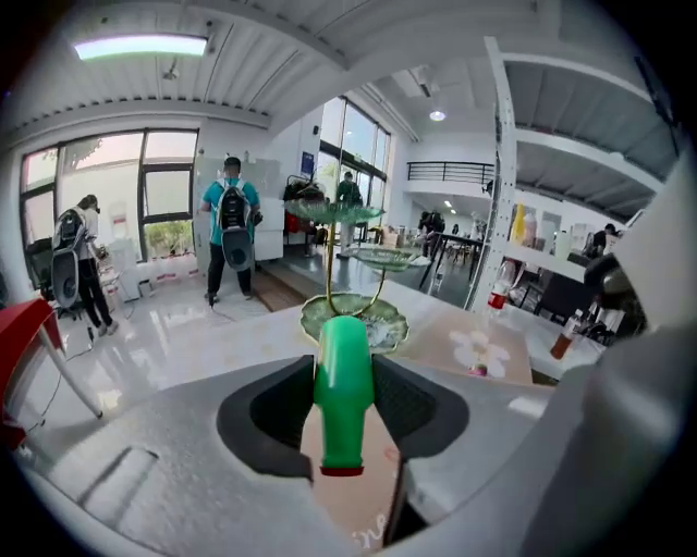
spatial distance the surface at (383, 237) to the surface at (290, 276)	4.57 m
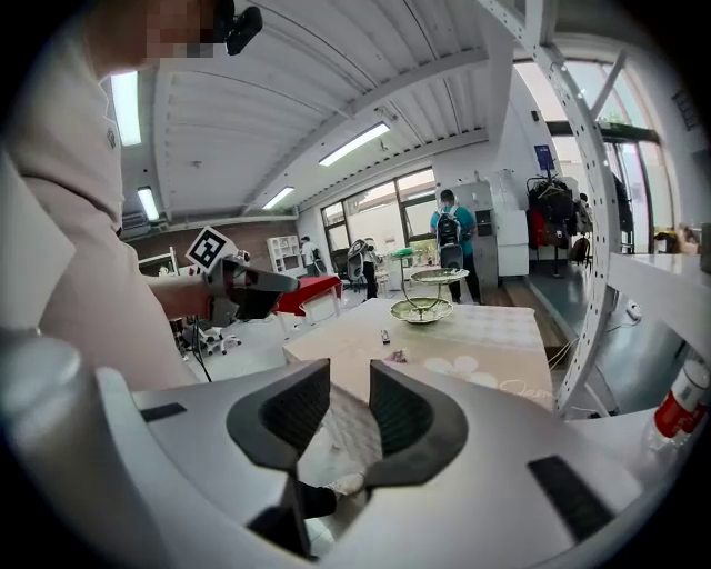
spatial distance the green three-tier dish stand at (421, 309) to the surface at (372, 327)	0.21 m
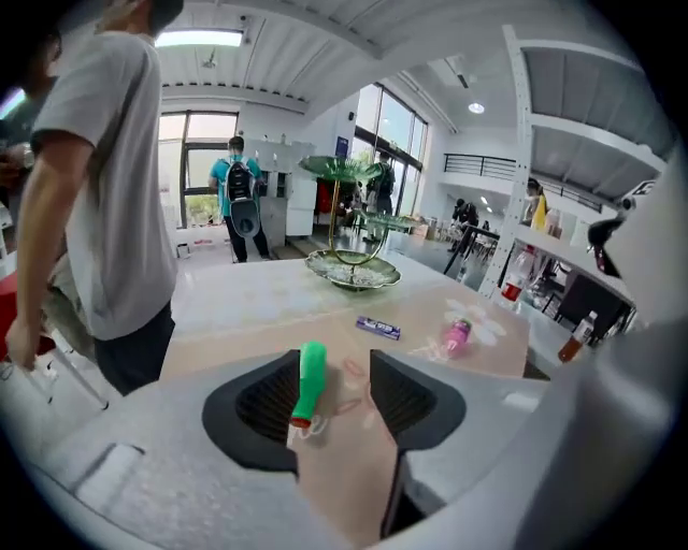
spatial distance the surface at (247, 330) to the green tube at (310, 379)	0.14 m
